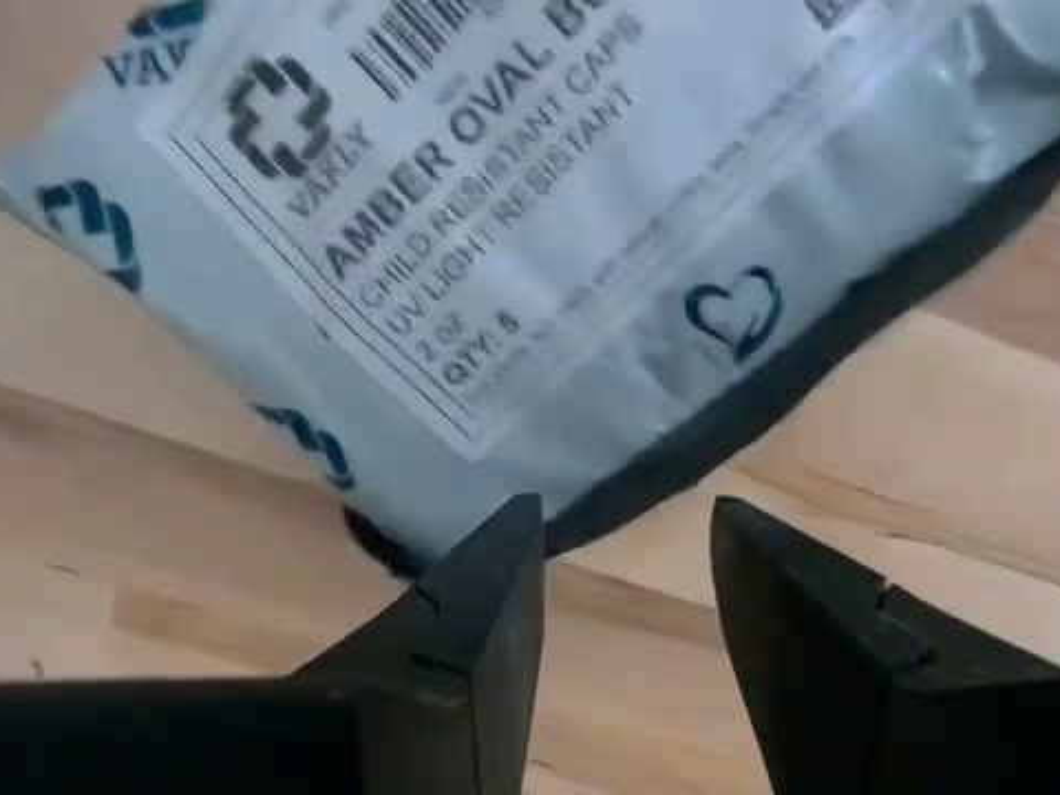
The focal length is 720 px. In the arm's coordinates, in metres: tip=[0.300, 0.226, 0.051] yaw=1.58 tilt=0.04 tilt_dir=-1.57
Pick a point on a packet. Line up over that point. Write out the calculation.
Packet: at (524, 230)
Where the gripper would land: (635, 485)
Error right in the image ≈ -0.018 m
Error up in the image ≈ 0.042 m
Image right, in the arm's axes = (cos(yaw), sin(yaw)) = (cos(1.58), sin(1.58)) = (-0.009, 1.000)
Image up, in the arm's axes = (-sin(yaw), cos(yaw)) = (-1.000, -0.009)
Move = error right × image right + error up × image up = -0.018 × (-0.009, 1.000) + 0.042 × (-1.000, -0.009) = (-0.042, -0.018) m
Goal = tip + move = (0.300, 0.226) + (-0.042, -0.018) = (0.258, 0.208) m
Length of the move = √((-0.042)² + (-0.018)²) = 0.046 m
Lined up before moving (within 0.02 m)? 0.046 ≥ 0.02, so no
